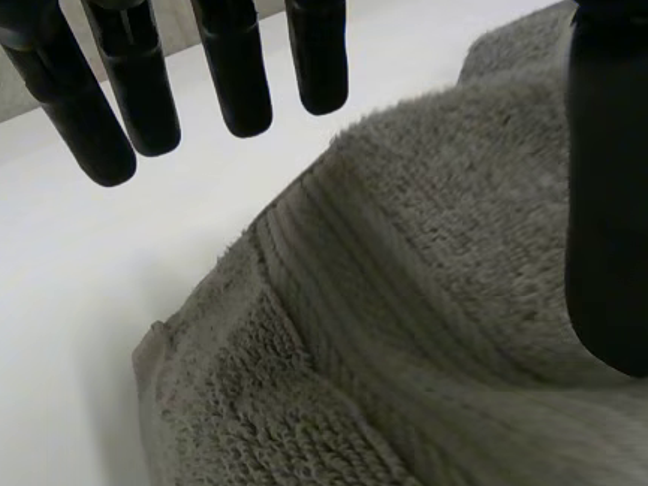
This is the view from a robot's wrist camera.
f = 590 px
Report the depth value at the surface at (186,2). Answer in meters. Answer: 0.632m.
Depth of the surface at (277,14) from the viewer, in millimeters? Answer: 675mm.
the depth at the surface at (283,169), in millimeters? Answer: 398mm.
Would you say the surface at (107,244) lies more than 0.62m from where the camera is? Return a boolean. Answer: False
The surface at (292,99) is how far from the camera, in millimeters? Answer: 480mm.
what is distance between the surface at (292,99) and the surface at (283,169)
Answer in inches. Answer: 4.2in.
